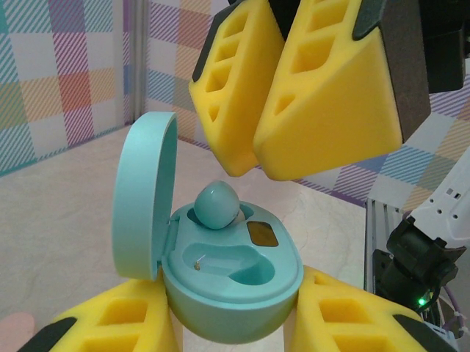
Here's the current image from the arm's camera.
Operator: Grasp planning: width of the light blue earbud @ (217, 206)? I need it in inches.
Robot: 0.6 in or so.
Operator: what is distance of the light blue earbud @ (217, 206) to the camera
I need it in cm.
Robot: The light blue earbud @ (217, 206) sits about 9.4 cm away.
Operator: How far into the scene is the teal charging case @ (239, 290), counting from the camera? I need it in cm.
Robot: Estimated at 7.3 cm.
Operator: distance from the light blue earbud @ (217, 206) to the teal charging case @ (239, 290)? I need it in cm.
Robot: My estimate is 2.9 cm.
